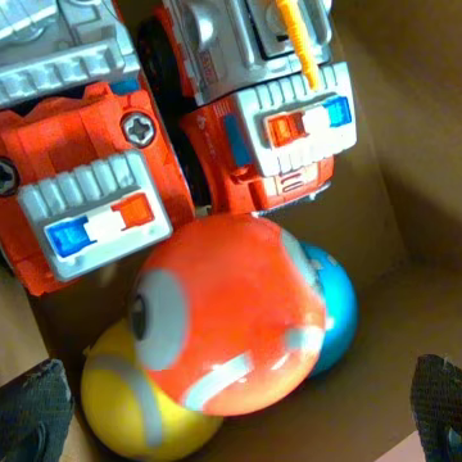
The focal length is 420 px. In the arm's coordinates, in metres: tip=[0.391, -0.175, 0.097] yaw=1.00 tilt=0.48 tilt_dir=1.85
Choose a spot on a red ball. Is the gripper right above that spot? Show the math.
Red ball: pixel (227, 316)
Spot straight below the gripper: (223, 356)
Offset right in the image ~ 0.001 m
Offset up in the image ~ 0.009 m
Image right, in the arm's axes = (cos(yaw), sin(yaw)) = (cos(1.00), sin(1.00)) = (0.540, 0.841)
Image up, in the arm's axes = (-sin(yaw), cos(yaw)) = (-0.841, 0.540)
Move = offset right * image right + offset up * image up = 0.001 * (0.540, 0.841) + 0.009 * (-0.841, 0.540) = (-0.007, 0.006) m
Target = tip + move = (0.391, -0.175) + (-0.007, 0.006) = (0.384, -0.169) m
Distance to move = sqrt((-0.007)**2 + 0.006**2) = 0.009 m
Lined up (within 0.02 m)? 0.009 < 0.02, so yes
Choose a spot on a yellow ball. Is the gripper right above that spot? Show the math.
Yellow ball: pixel (145, 427)
Spot straight below the gripper: (223, 356)
Offset right in the image ~ -0.016 m
Offset up in the image ~ -0.044 m
Image right, in the arm's axes = (cos(yaw), sin(yaw)) = (cos(1.00), sin(1.00)) = (0.540, 0.841)
Image up, in the arm's axes = (-sin(yaw), cos(yaw)) = (-0.841, 0.540)
Move = offset right * image right + offset up * image up = -0.016 * (0.540, 0.841) + (-0.044) * (-0.841, 0.540) = (0.028, -0.037) m
Target = tip + move = (0.391, -0.175) + (0.028, -0.037) = (0.419, -0.212) m
Distance to move = sqrt(0.028**2 + (-0.037)**2) = 0.046 m
Lined up (within 0.02 m)? 0.046 >= 0.02, so no
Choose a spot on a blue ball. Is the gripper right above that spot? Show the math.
Blue ball: pixel (334, 280)
Spot straight below the gripper: (223, 356)
Offset right in the image ~ 0.060 m
Offset up in the image ~ 0.006 m
Image right, in the arm's axes = (cos(yaw), sin(yaw)) = (cos(1.00), sin(1.00)) = (0.540, 0.841)
Image up, in the arm's axes = (-sin(yaw), cos(yaw)) = (-0.841, 0.540)
Move = offset right * image right + offset up * image up = 0.060 * (0.540, 0.841) + 0.006 * (-0.841, 0.540) = (0.027, 0.054) m
Target = tip + move = (0.391, -0.175) + (0.027, 0.054) = (0.418, -0.121) m
Distance to move = sqrt(0.027**2 + 0.054**2) = 0.060 m
Lined up (within 0.02 m)? 0.060 >= 0.02, so no
